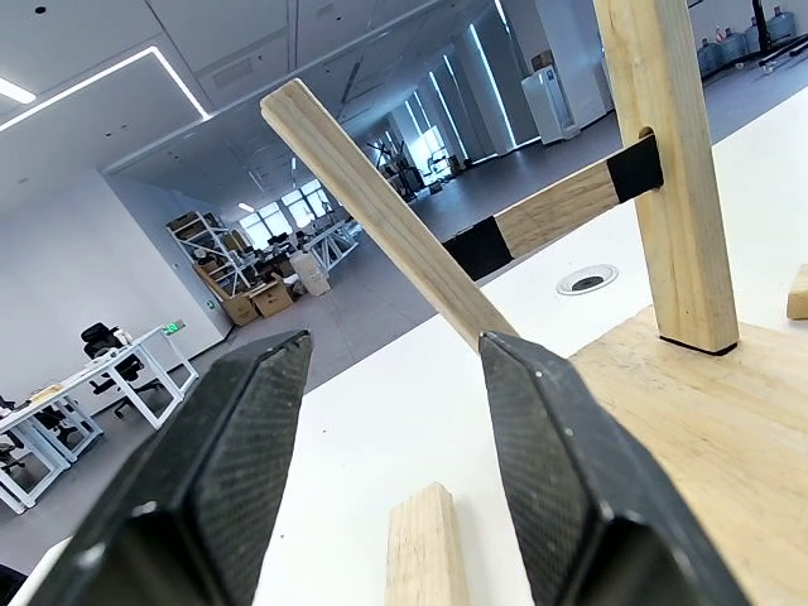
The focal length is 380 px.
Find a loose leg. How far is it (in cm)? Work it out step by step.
Location: (426, 556)
Opposite edges: (388, 544), (460, 544)
Size in the image = 460 - 388 = 72 px
Actual size ≈ 3.7 cm
Distance = focal length × actual size / size in the image = 380 × 3.7 / 72 = 19.5 cm
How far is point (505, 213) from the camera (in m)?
0.184
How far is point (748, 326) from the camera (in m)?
0.208
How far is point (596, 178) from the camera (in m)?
0.189
